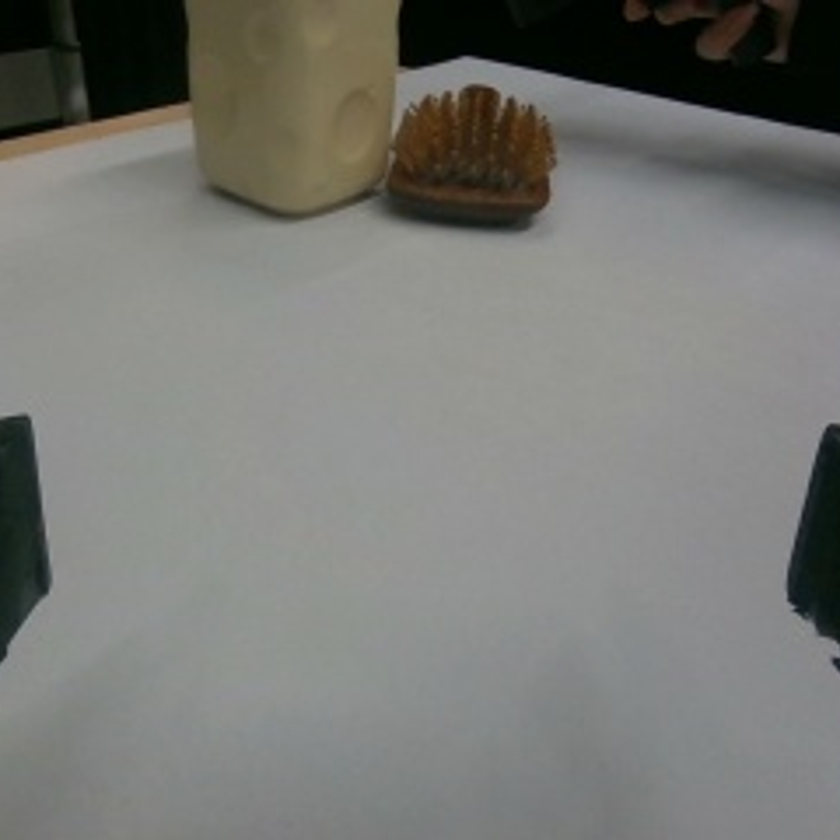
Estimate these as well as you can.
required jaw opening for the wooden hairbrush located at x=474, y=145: 78 mm.
